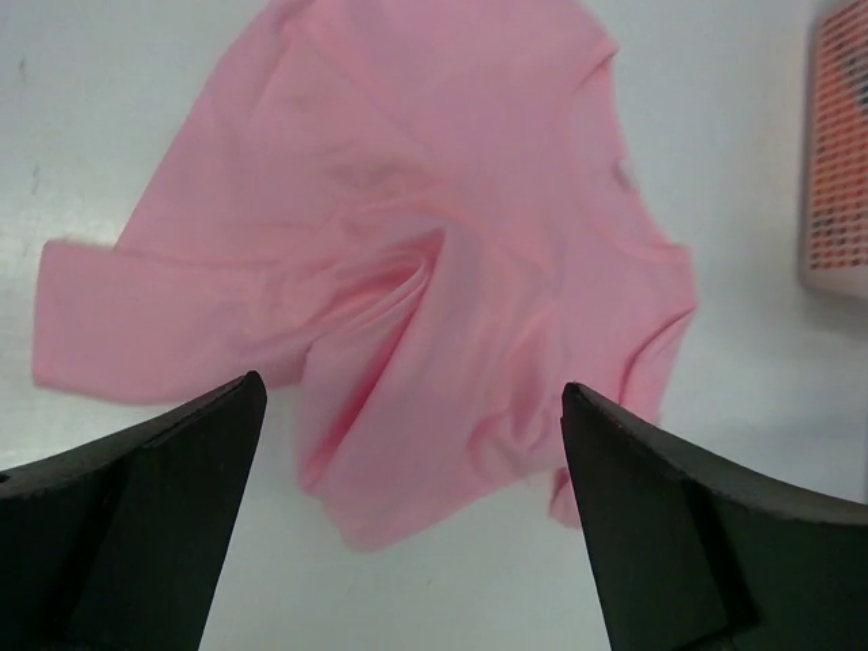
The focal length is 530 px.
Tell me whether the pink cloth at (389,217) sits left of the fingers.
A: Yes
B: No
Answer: A
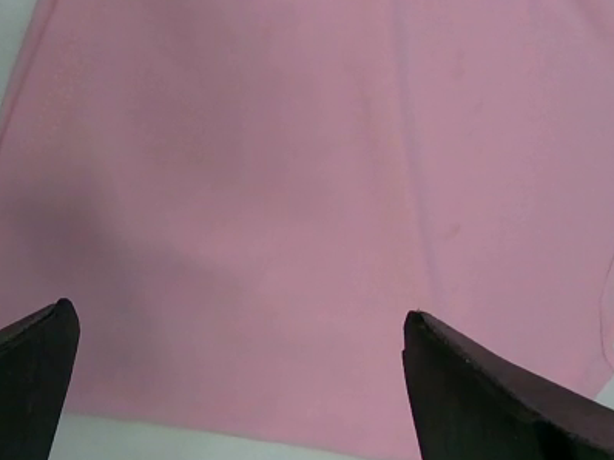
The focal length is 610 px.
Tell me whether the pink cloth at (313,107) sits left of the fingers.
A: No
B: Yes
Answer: A
